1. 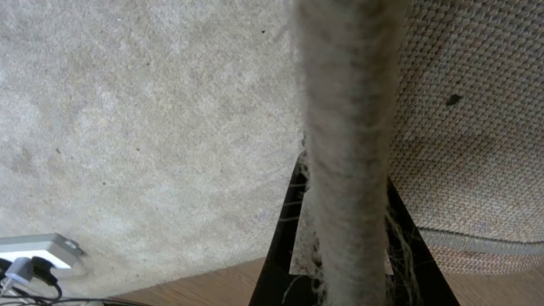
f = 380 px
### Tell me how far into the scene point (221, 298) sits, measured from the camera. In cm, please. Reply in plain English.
The distance from the camera to point (221, 298) is 60.9 cm.

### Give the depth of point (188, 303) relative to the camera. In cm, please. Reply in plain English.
Point (188, 303) has a depth from the camera of 65.6 cm.

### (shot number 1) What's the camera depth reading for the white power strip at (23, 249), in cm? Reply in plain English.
The white power strip at (23, 249) lies at roughly 57.3 cm from the camera.

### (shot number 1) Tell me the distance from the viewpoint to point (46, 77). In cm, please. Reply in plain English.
Seen from the camera, point (46, 77) lies at a depth of 32.4 cm.

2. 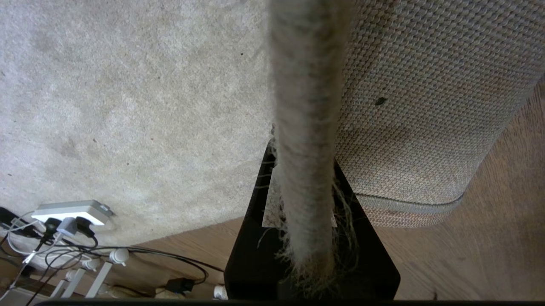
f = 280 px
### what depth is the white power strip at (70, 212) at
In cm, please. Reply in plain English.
The range from the camera to the white power strip at (70, 212) is 55.2 cm.

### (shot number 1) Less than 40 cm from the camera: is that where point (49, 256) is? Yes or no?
no

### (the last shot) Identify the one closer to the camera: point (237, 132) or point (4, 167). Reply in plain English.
Depth-wise, of point (237, 132) and point (4, 167), the nearer is point (237, 132).

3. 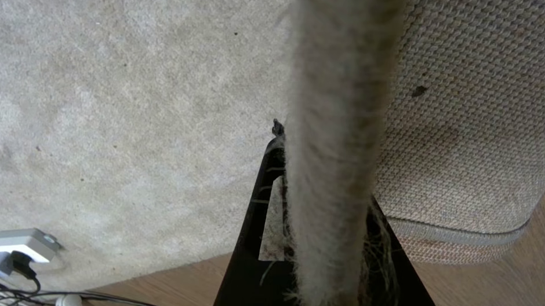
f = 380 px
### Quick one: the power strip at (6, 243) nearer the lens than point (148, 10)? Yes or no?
no

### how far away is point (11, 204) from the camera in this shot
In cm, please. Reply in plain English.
The estimated depth of point (11, 204) from the camera is 49.6 cm.

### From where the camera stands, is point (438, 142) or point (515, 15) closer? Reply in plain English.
Weighing point (438, 142) against point (515, 15) for camera distance, the nearer is point (515, 15).

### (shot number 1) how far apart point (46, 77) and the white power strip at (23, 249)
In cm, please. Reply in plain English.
The distance separating point (46, 77) and the white power strip at (23, 249) is roughly 37.0 cm.

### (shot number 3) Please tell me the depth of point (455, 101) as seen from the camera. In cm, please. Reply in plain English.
Measured from the camera, point (455, 101) is 12.6 cm away.

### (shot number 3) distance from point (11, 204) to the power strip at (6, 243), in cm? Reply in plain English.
The distance of point (11, 204) from the power strip at (6, 243) is about 9.5 cm.

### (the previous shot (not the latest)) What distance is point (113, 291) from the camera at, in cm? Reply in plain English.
Along the camera's viewing axis, point (113, 291) is 103.6 cm out.

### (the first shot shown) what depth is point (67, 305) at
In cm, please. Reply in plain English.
The distance from the camera to point (67, 305) comes out to 78.7 cm.

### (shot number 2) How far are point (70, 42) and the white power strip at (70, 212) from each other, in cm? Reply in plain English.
The 3D distance between point (70, 42) and the white power strip at (70, 212) comes to 42.4 cm.

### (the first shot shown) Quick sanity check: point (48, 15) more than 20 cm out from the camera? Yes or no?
yes

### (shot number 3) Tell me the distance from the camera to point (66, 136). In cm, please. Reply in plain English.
Point (66, 136) sits 36.3 cm from the camera.

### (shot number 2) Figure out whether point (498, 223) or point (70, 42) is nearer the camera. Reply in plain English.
Of point (70, 42) and point (498, 223), the shallower in depth is point (70, 42).

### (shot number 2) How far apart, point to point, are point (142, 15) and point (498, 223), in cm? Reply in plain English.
The vector from point (142, 15) to point (498, 223) has a length of 49.9 cm.

